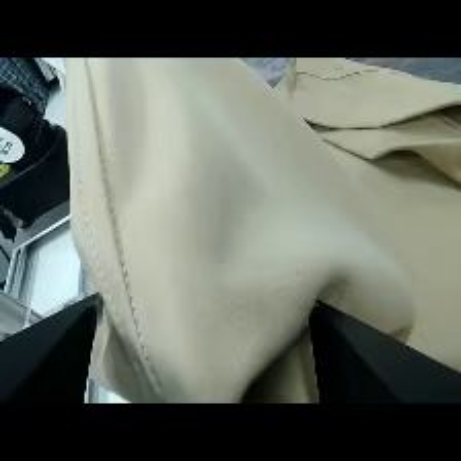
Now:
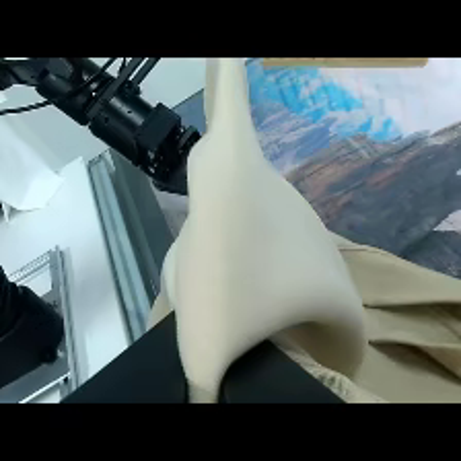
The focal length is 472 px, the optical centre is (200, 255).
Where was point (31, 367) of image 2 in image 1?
[58, 194]
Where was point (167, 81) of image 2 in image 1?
out of view
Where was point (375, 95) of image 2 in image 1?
out of view
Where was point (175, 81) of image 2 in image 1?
out of view
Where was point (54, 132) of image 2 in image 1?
out of view
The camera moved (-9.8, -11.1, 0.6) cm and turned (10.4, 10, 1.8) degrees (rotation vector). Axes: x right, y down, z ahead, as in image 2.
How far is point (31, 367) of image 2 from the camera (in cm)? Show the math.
Same point in image 1: (58, 194)
Lens distortion: small
With the camera's turn undone = (58, 194) rotated by (-10.4, -10, -1.8) degrees = (-37, 285)
Parallax in y = 285 - 367 = -82 px
Pixels from centre = 285 - 255 = 30 px
Depth = (focal length * move down - pixels from centre * move ahead) / parallax = (472 * (-11.1) - 30 * 0.6) / (-82) = (-5239.2 - 18) / (-82) = -5257.2 / (-82) = 64.1 cm
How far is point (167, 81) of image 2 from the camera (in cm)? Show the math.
Same point in image 1: out of view, so can't triangulate
Depth ~ 115.0 cm
